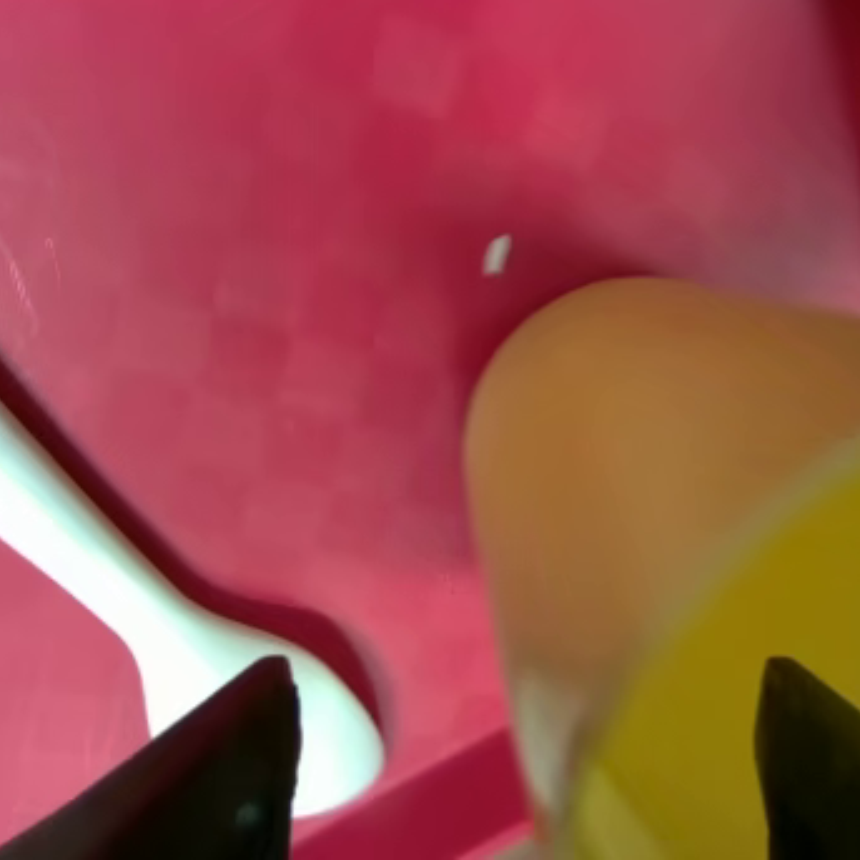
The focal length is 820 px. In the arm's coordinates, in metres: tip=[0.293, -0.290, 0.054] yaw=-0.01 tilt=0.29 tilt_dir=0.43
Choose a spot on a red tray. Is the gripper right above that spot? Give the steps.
Red tray: at (201, 156)
Spot straight below the gripper: (449, 502)
Gap right in the picture: about -0.035 m
Gap up in the picture: about 0.060 m
Picture right, in the arm's axes = (cos(yaw), sin(yaw)) = (cos(-0.01), sin(-0.01)) = (1.000, -0.010)
Picture up, in the arm's axes = (-sin(yaw), cos(yaw)) = (0.010, 1.000)
Move = gap right * picture right + gap up * picture up = -0.035 * (1.000, -0.010) + 0.060 * (0.010, 1.000) = (-0.034, 0.060) m
New position = tip + move = (0.293, -0.290) + (-0.034, 0.060) = (0.259, -0.230) m
Distance to move = sqrt((-0.034)^2 + 0.060^2) = 0.069 m
Lined up (within 0.02 m)? 0.069 >= 0.02, so no
